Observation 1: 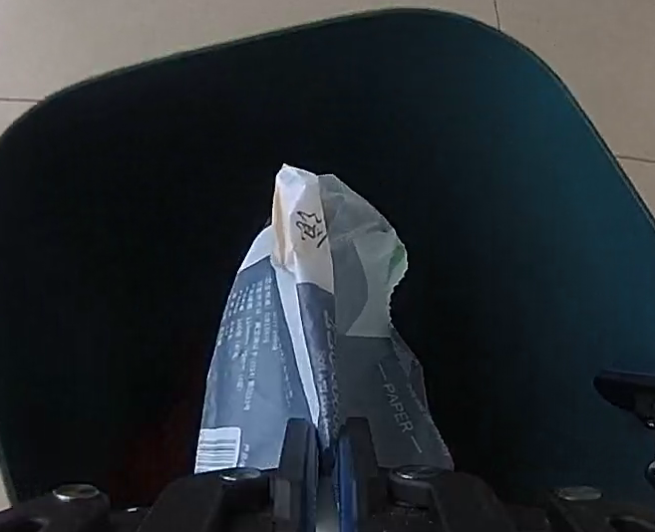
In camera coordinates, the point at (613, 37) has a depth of 0.709 meters.
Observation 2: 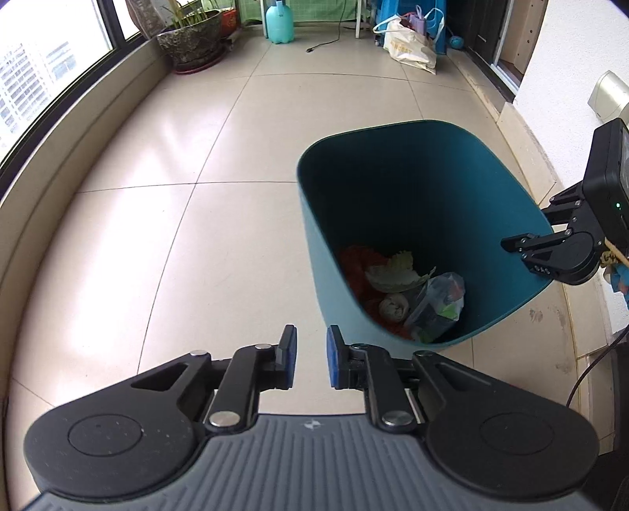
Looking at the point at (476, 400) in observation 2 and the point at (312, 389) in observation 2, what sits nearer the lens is the point at (476, 400) in observation 2.
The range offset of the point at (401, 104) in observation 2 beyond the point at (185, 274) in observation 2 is 0.270 meters.
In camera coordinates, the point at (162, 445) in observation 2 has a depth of 0.046 meters.
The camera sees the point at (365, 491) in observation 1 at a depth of 0.108 meters.
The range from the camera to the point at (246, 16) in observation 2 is 1.161 meters.
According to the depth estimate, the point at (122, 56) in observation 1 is 0.618 meters from the camera.
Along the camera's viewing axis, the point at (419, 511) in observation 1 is 0.102 meters out.
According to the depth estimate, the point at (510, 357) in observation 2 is 0.432 meters from the camera.
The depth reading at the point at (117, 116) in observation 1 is 0.259 meters.
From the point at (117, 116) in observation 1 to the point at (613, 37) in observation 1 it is 0.615 meters.
